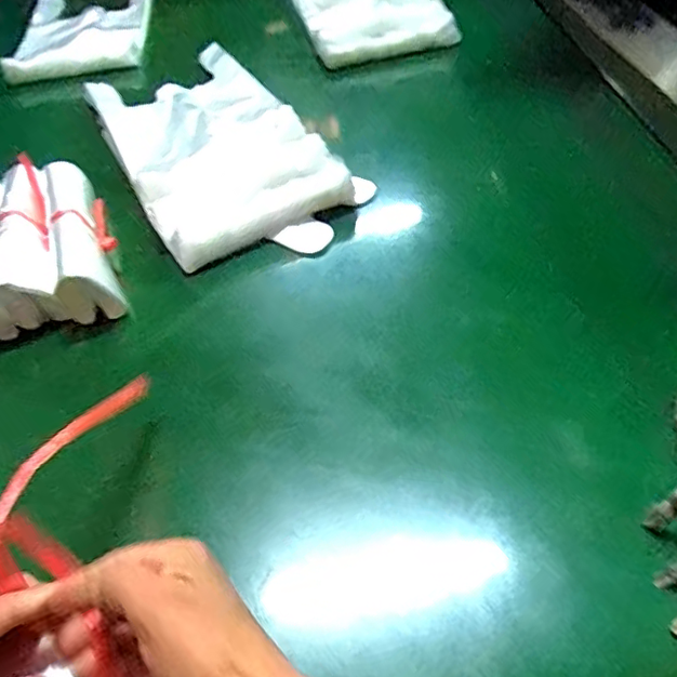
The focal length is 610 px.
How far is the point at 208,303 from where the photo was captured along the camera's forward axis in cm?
55.3

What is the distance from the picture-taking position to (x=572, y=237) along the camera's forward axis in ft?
2.33

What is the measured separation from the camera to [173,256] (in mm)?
566

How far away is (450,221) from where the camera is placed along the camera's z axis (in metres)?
0.67

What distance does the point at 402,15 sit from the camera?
0.82 metres

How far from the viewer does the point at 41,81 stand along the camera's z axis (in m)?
0.82

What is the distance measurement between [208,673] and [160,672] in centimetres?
2.3

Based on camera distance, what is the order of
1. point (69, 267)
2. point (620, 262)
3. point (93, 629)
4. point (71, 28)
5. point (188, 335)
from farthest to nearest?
point (71, 28) → point (620, 262) → point (69, 267) → point (188, 335) → point (93, 629)

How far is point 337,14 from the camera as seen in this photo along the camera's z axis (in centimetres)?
83.8

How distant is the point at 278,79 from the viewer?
31.63 inches

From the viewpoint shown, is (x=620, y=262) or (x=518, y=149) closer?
(x=620, y=262)

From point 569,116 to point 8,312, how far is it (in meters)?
0.71

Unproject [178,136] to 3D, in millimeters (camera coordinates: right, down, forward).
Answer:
(-188, -238, 724)

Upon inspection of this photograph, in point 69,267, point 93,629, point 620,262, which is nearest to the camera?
point 93,629

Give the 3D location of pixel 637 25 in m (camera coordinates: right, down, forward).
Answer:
(0.334, -0.350, 0.686)

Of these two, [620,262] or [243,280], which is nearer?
[243,280]

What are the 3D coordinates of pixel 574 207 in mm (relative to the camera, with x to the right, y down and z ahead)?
(296, -165, 769)

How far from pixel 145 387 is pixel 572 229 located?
0.53 m

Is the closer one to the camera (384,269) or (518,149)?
(384,269)

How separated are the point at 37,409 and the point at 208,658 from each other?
390 mm

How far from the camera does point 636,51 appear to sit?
0.69m

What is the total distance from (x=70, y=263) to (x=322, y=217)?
0.25 meters

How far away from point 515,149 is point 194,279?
488 millimetres
